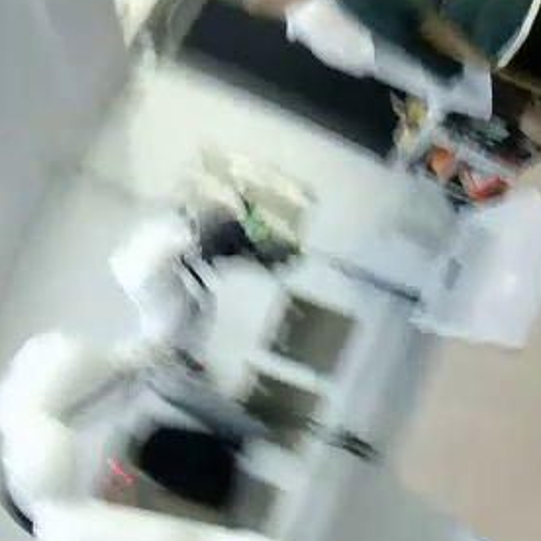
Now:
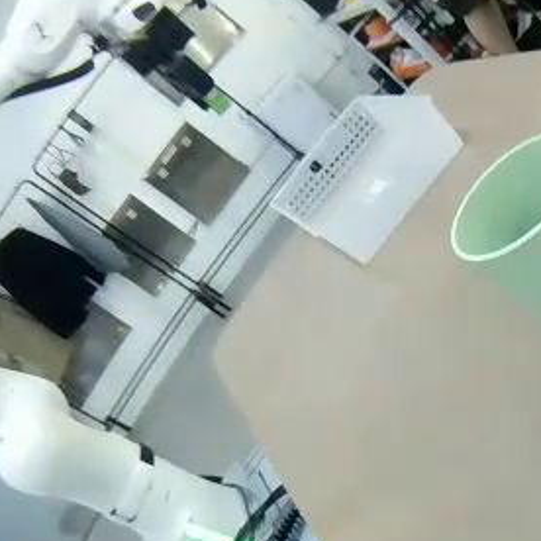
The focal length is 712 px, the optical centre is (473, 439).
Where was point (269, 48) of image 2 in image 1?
[346, 205]
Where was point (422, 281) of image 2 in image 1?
out of view
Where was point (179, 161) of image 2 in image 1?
[293, 329]
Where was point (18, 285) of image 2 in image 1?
[164, 473]
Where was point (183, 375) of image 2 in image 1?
[342, 526]
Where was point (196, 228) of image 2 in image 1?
[321, 384]
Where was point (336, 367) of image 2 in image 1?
[523, 441]
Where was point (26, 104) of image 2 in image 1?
[129, 303]
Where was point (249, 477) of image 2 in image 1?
out of view
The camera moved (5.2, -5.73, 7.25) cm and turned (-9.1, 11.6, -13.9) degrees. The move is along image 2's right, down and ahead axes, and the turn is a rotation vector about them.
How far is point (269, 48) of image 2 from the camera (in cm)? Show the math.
Same point in image 1: (346, 205)
Lens distortion: too large to triangulate
Depth by eye ~ 343.4 cm
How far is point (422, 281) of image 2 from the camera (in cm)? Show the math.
Same point in image 1: out of view, so can't triangulate
Depth by eye ~ 70.4 cm
